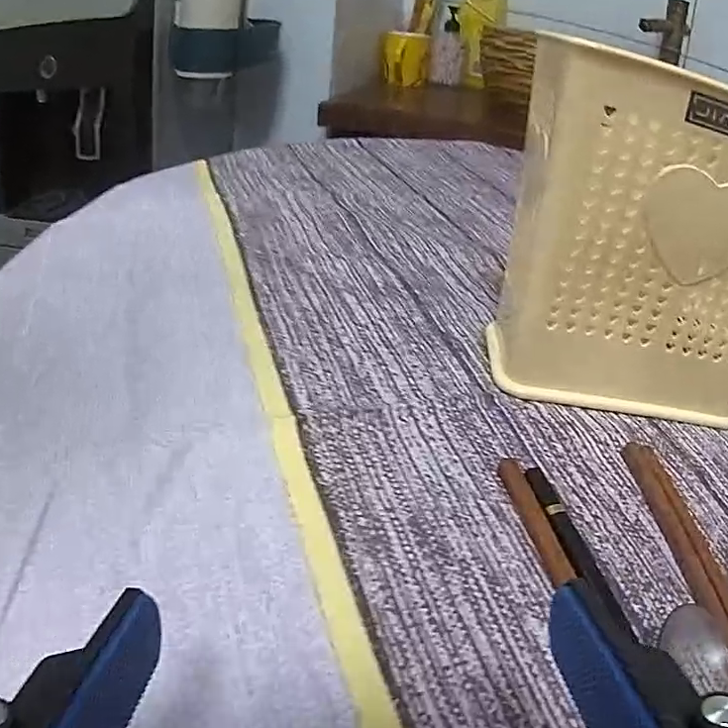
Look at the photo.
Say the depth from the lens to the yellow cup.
It's roughly 95 cm from the lens.
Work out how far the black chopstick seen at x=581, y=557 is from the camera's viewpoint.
About 19 cm.
